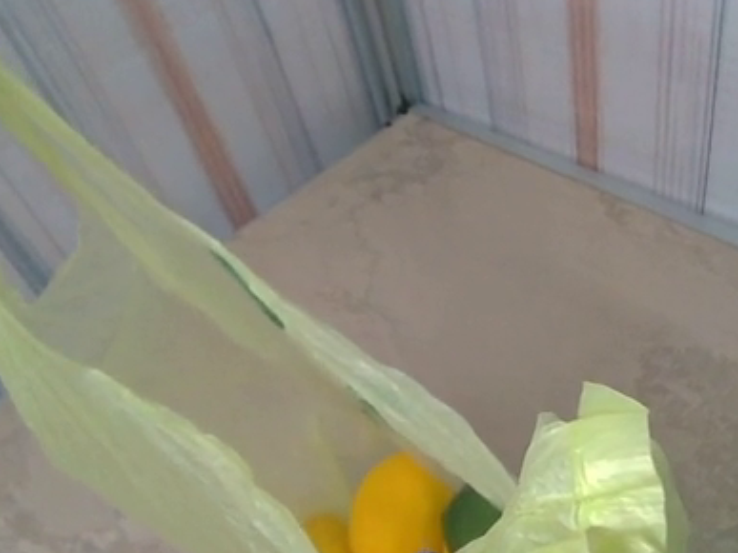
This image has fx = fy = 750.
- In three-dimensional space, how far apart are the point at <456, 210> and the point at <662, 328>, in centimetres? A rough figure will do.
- I'd say 26 centimetres.
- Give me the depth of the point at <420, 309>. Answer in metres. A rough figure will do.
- Approximately 0.69 metres.
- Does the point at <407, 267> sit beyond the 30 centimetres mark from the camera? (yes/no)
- Yes.
